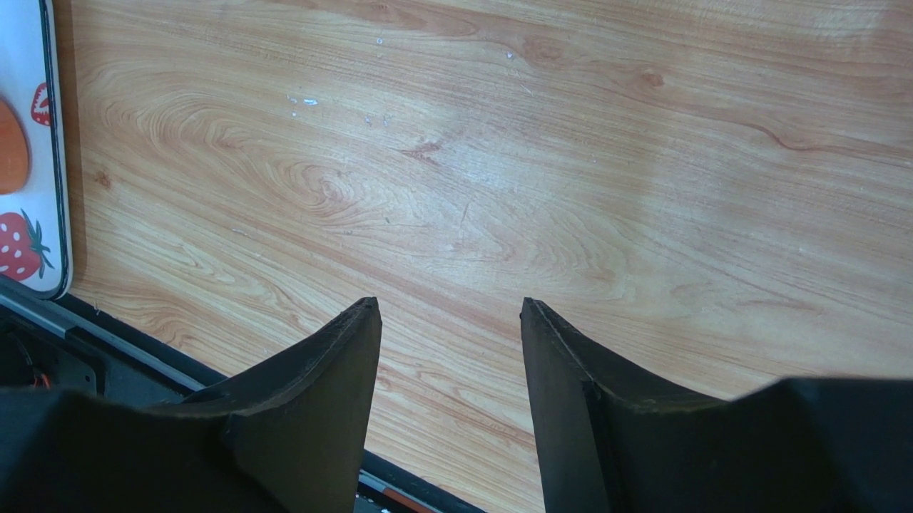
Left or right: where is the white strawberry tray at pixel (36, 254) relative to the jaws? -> left
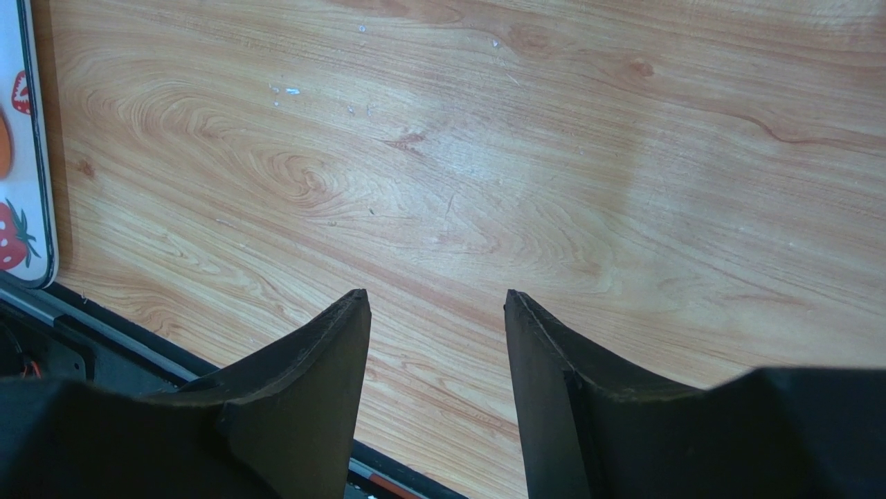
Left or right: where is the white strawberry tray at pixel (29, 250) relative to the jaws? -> left
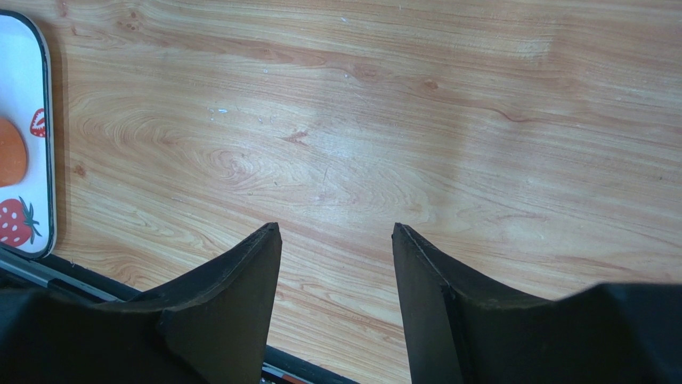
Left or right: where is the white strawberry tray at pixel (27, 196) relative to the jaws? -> left
